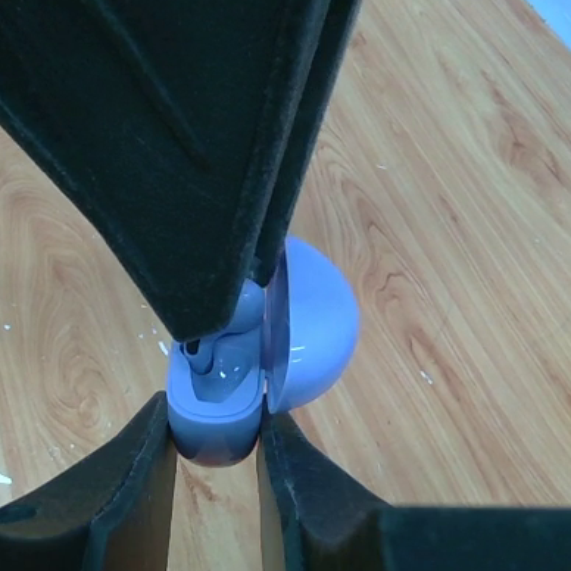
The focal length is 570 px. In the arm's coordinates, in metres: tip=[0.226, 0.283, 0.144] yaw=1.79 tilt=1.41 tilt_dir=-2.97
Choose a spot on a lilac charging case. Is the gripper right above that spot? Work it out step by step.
Lilac charging case: pixel (287, 359)
Spot straight below the gripper: (218, 408)
Offset right in the image ≈ 0.003 m
Offset up in the image ≈ -0.008 m (measured in the arm's xy plane; from this camera angle, the point appears above the landing spot)
Image right, in the arm's axes = (cos(yaw), sin(yaw)) = (cos(1.79), sin(1.79)) = (-0.217, 0.976)
Image up, in the arm's axes = (-sin(yaw), cos(yaw)) = (-0.976, -0.217)
Move = offset right × image right + offset up × image up = 0.003 × (-0.217, 0.976) + (-0.008) × (-0.976, -0.217) = (0.007, 0.005) m
Target = tip + move = (0.226, 0.283) + (0.007, 0.005) = (0.233, 0.288) m
Length of the move = √(0.007² + 0.005²) = 0.009 m
Lined up (within 0.02 m)? 0.009 < 0.02, so yes
